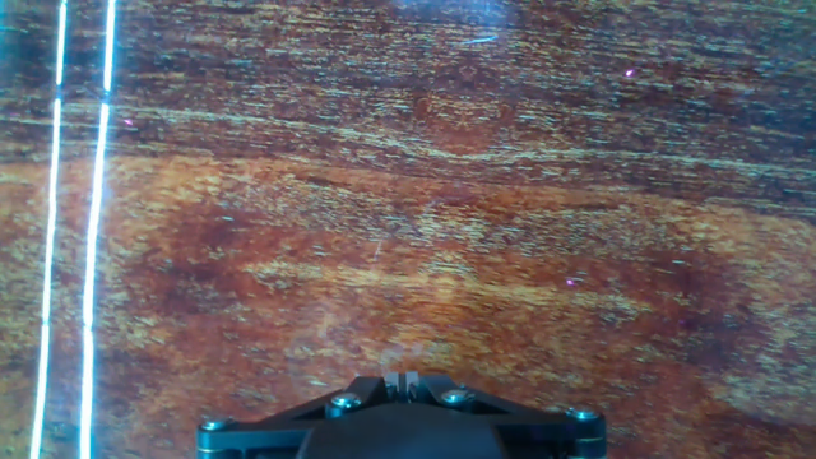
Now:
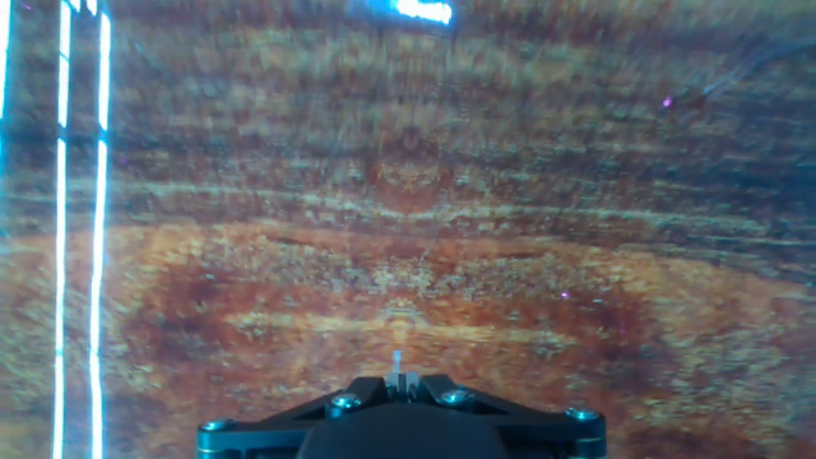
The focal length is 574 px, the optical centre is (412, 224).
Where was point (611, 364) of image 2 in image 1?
[689, 334]
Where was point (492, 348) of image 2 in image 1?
[552, 313]
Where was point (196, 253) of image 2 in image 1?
[213, 190]
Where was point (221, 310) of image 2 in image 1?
[239, 257]
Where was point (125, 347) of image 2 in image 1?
[125, 296]
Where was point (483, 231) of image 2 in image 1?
[549, 177]
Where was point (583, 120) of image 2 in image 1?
[670, 52]
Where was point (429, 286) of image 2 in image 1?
[481, 238]
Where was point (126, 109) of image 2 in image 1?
[137, 22]
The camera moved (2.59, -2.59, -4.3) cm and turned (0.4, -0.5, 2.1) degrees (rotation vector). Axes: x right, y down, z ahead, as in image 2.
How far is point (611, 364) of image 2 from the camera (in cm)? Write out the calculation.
Same point in image 1: (689, 334)
Lens distortion: small
Corrected for the turn = (689, 334) rotated by (-0.4, 0.5, -2.1) degrees = (700, 328)
Disparity in x = 700 − 611 = 89 px
Pixels from centre = 700 − 412 = 288 px
Depth = (focal length × move right − pixels from centre × move ahead) / disparity = (574 × 2.59 − 288 × (-4.3)) / 89 = (1486.66 − (-1238.4)) / 89 = 2725.06 / 89 = 30.6 cm
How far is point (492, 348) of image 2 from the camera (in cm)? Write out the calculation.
Same point in image 1: (552, 313)
Lens distortion: small
Corrected for the turn = (552, 313) rotated by (-0.4, 0.5, -2.1) degrees = (561, 312)
Disparity in x = 561 − 492 = 69 px
Pixels from centre = 561 − 412 = 149 px
Depth = (focal length × move right − pixels from centre × move ahead) / disparity = (574 × 2.59 − 149 × (-4.3)) / 69 = (1486.66 − (-640.7)) / 69 = 2127.36 / 69 = 30.8 cm
